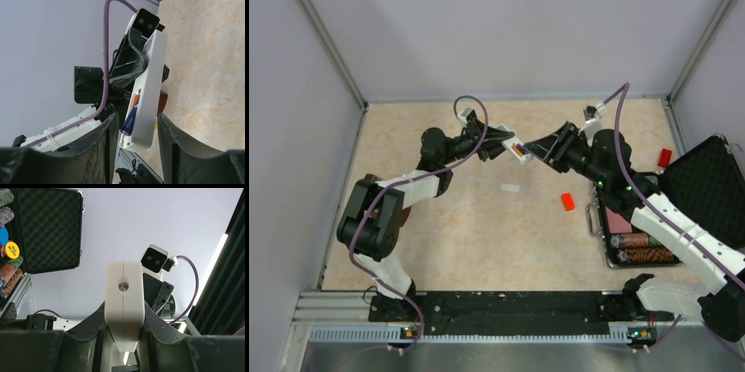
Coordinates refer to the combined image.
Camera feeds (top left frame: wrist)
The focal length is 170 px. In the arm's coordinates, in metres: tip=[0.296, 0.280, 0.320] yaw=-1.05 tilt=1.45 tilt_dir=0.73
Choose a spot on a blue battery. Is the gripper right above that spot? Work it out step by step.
Blue battery: at (129, 122)
Where the gripper would land: (139, 116)
Offset right in the image ~ -0.007 m
Offset up in the image ~ -0.005 m
Image right, in the arm's axes = (cos(yaw), sin(yaw)) = (cos(-1.05), sin(-1.05)) = (0.498, -0.867)
Image up, in the arm's axes = (-sin(yaw), cos(yaw)) = (0.867, 0.498)
Move = offset right * image right + offset up * image up = -0.007 * (0.498, -0.867) + (-0.005) * (0.867, 0.498) = (-0.008, 0.004) m
Goal = tip + move = (0.296, 0.280) + (-0.008, 0.004) = (0.288, 0.284) m
Distance to move = sqrt((-0.008)**2 + 0.004**2) = 0.009 m
Lined up (within 0.02 m)? 0.009 < 0.02, so yes
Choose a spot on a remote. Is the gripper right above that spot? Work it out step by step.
Remote: at (148, 88)
Where the gripper would land: (139, 116)
Offset right in the image ~ 0.002 m
Offset up in the image ~ 0.030 m
Image right, in the arm's axes = (cos(yaw), sin(yaw)) = (cos(-1.05), sin(-1.05)) = (0.498, -0.867)
Image up, in the arm's axes = (-sin(yaw), cos(yaw)) = (0.867, 0.498)
Move = offset right * image right + offset up * image up = 0.002 * (0.498, -0.867) + 0.030 * (0.867, 0.498) = (0.027, 0.013) m
Goal = tip + move = (0.296, 0.280) + (0.027, 0.013) = (0.323, 0.293) m
Distance to move = sqrt(0.027**2 + 0.013**2) = 0.030 m
Lined up (within 0.02 m)? 0.030 >= 0.02, so no
